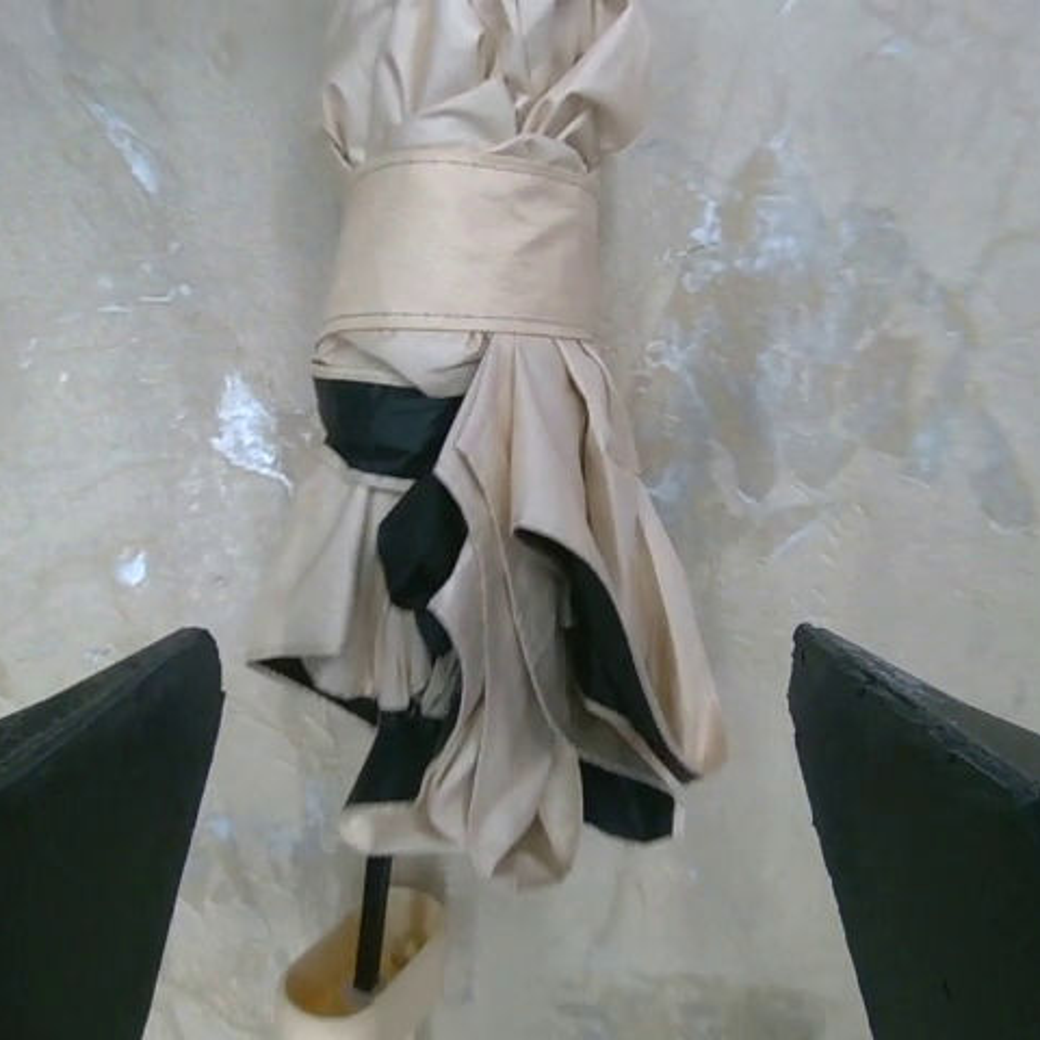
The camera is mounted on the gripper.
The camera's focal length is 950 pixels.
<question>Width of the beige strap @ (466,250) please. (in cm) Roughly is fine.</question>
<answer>3 cm</answer>
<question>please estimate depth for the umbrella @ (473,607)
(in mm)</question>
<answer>155 mm</answer>
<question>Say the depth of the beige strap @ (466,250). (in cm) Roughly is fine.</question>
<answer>16 cm</answer>
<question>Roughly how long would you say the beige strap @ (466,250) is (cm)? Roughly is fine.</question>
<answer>5 cm</answer>
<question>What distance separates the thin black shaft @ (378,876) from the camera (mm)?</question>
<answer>229 mm</answer>
